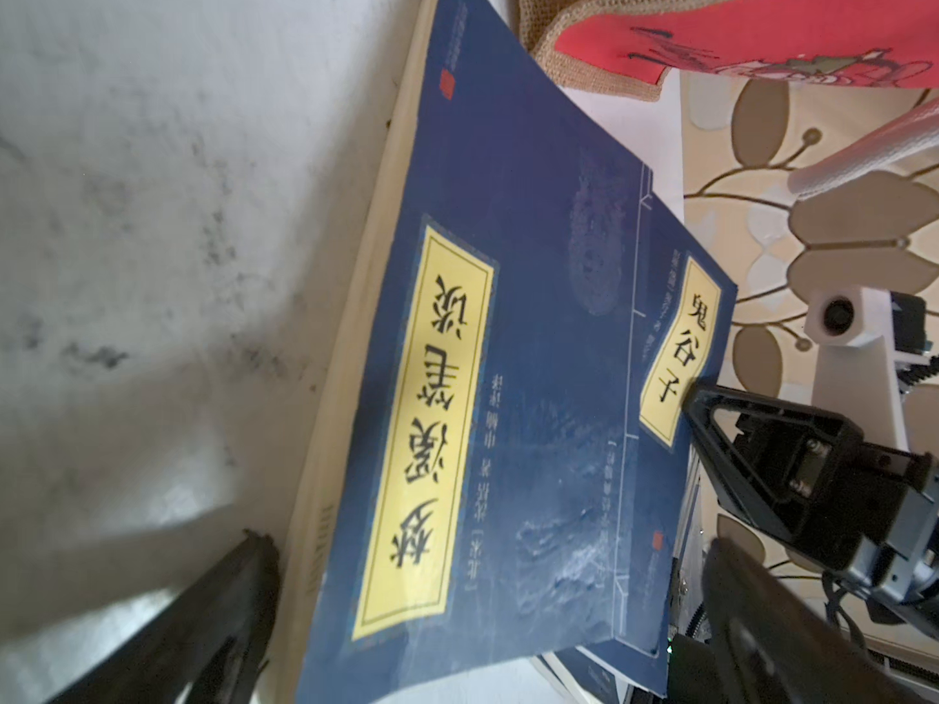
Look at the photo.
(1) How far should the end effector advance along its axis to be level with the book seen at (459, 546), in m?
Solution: 0.012
